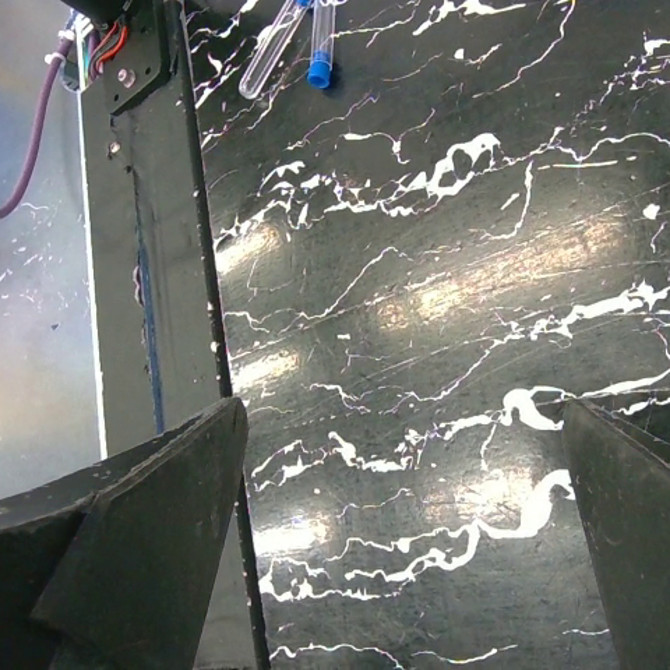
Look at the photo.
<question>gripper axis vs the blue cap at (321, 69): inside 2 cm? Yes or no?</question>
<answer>no</answer>
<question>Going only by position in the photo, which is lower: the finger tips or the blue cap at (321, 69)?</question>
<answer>the finger tips</answer>
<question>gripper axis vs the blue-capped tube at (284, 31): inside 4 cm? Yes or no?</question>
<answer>no</answer>
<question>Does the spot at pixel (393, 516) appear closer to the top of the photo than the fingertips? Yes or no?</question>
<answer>no</answer>
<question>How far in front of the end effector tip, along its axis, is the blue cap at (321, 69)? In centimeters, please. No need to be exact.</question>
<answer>25 cm</answer>
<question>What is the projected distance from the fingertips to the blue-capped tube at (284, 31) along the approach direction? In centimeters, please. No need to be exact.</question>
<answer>31 cm</answer>
